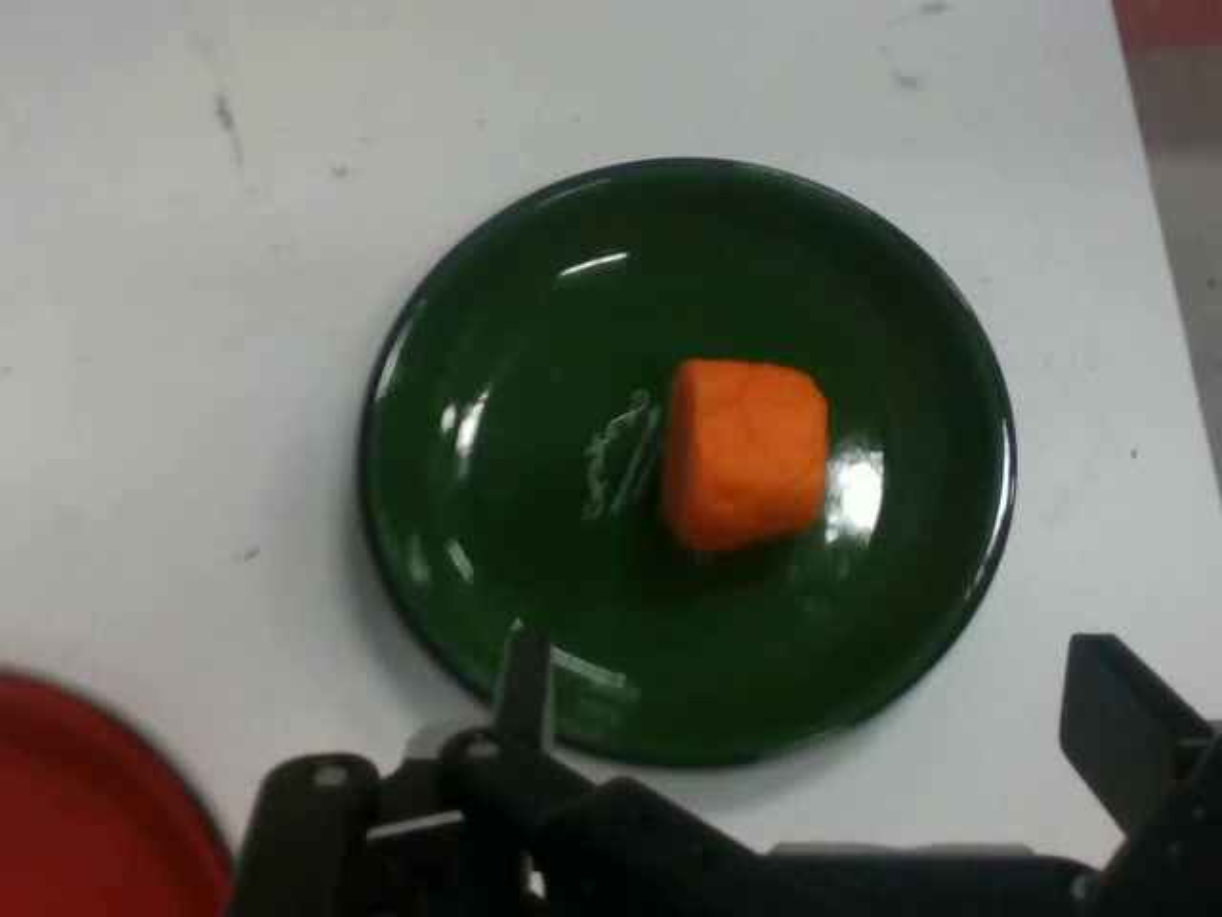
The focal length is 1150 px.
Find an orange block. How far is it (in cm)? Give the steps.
Pixel: (747, 451)
Opposite edges: (745, 362), (745, 547)
Apparent size = 547 - 362 = 185 px
True size ≈ 6.1 cm
Depth = focal length * true size / apparent size = 1150 * 6.1 / 185 = 37.9 cm
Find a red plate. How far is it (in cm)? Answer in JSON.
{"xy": [84, 801], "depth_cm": 36.8}
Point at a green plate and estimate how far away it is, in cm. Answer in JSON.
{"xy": [497, 459], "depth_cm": 41.6}
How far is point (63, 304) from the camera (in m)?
0.449
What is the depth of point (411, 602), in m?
0.377
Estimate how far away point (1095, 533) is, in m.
0.404
